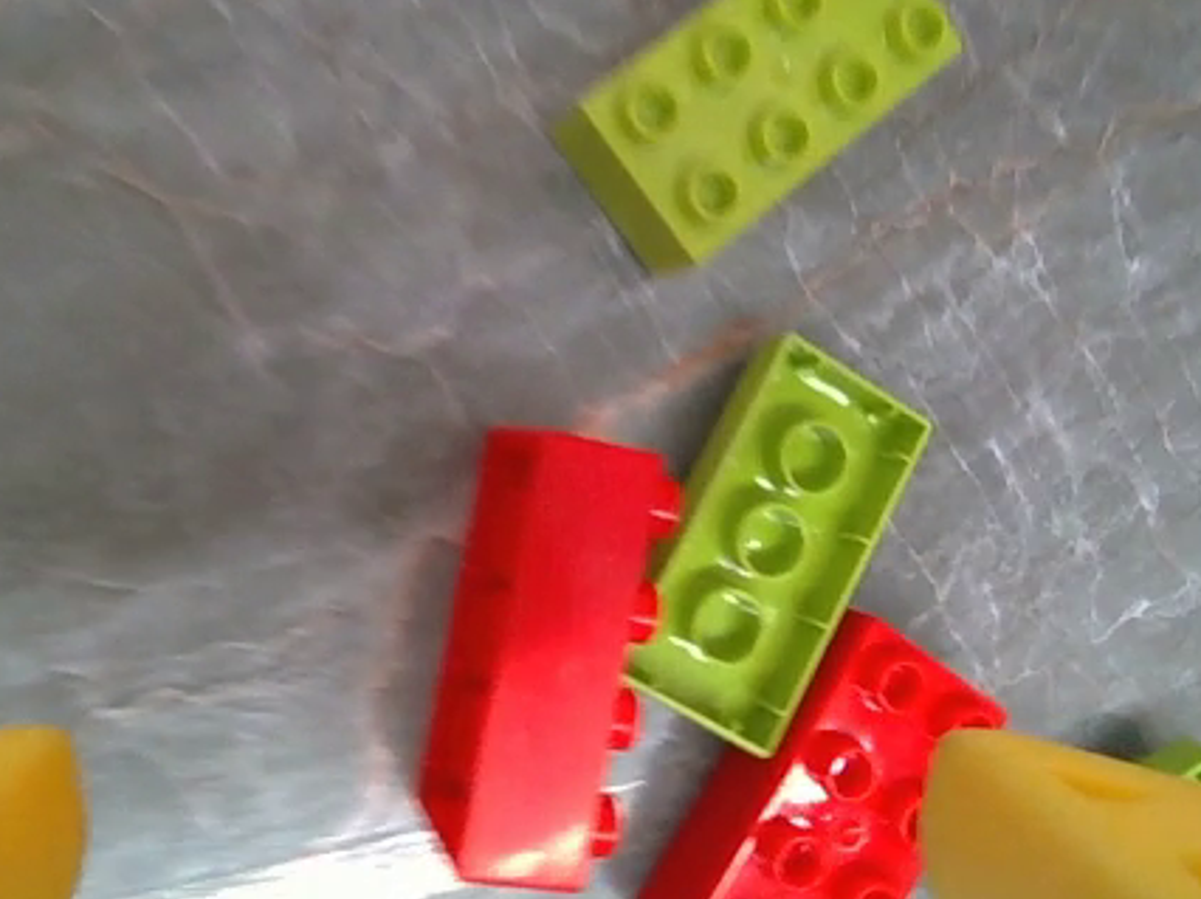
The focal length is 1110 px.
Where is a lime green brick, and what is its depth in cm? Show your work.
Position in the image: (765, 85)
Opposite edges: (703, 10), (821, 168)
Apparent size = sqrt((821 - 703)^2 + (168 - 10)^2) = 197 px
Physical size ≈ 3.2 cm
Distance = focal length * physical size / apparent size = 1110 * 3.2 / 197 = 18.0 cm
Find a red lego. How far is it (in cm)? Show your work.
Position in the image: (570, 511)
Opposite edges: (505, 884), (586, 440)
Apparent size = sqrt((586 - 505)^2 + (884 - 440)^2) = 451 px
Physical size ≈ 6.3 cm
Distance = focal length * physical size / apparent size = 1110 * 6.3 / 451 = 15.5 cm
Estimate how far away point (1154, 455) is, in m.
0.22
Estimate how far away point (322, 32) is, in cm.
18.2
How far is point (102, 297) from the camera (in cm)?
17.3
